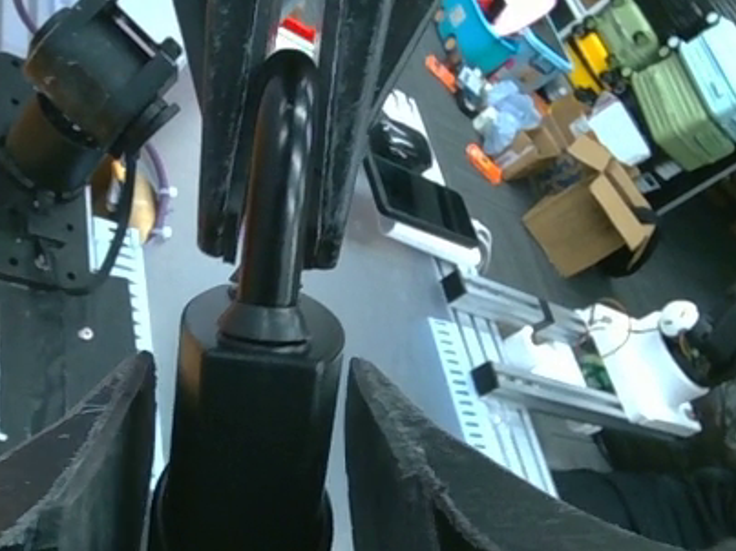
Measured from the camera, point (280, 488) is 10.4 centimeters away.
The range from the camera to point (700, 114) is 373.9 centimeters.
From the viewpoint of this photo, point (282, 99) is 10.8 centimeters away.
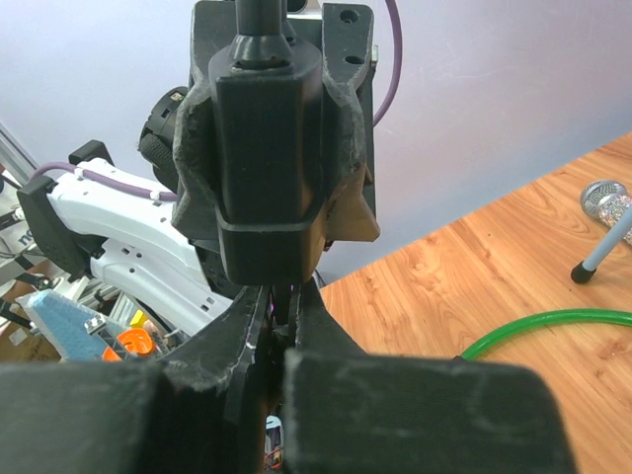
Measured from the camera, point (170, 143) is 25.5 centimeters away.
The range from the camera to point (545, 185) is 67.6 centimeters.
From the viewpoint of this photo, point (453, 176) is 72.8 centimeters away.
